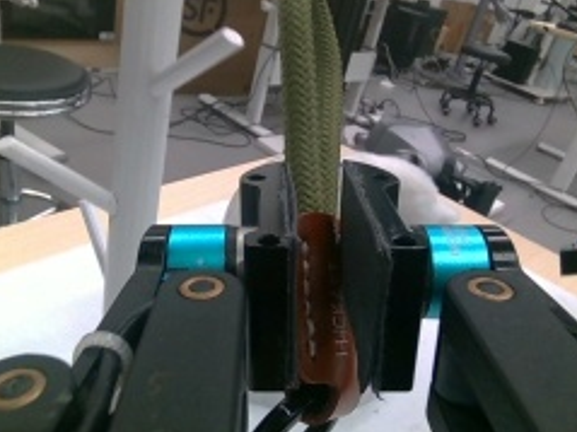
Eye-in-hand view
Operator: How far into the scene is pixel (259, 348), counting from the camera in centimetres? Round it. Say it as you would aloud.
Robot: eight centimetres
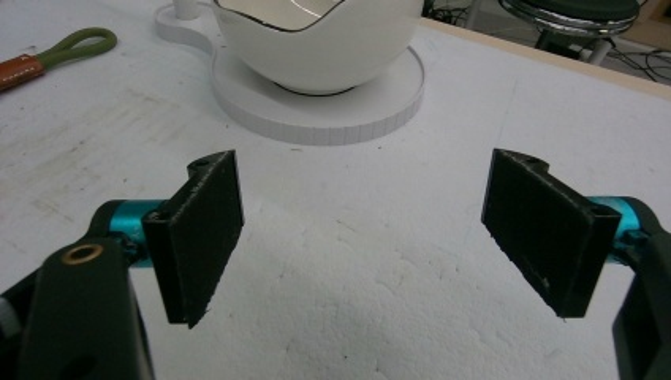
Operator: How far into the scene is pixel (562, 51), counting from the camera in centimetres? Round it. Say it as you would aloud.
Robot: one hundred seventy centimetres
